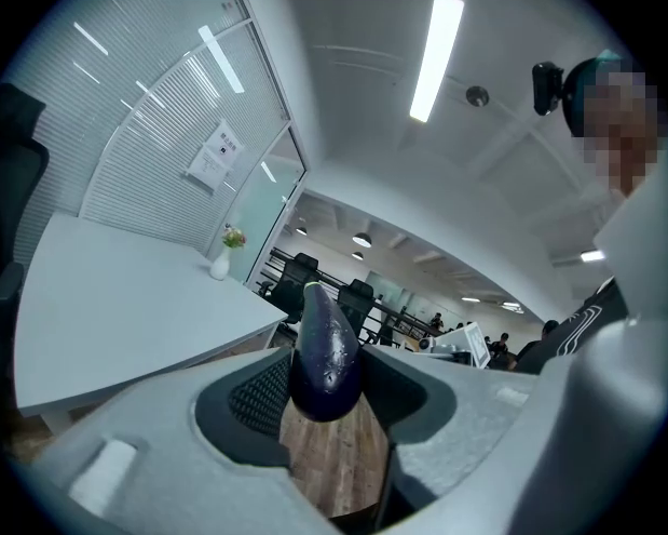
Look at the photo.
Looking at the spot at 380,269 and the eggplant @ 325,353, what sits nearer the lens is the eggplant @ 325,353.
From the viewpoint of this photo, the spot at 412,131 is 2.1 m away.
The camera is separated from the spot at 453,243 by 2.3 m.
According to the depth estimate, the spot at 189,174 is 0.9 m from the camera.
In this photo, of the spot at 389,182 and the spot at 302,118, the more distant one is the spot at 389,182.
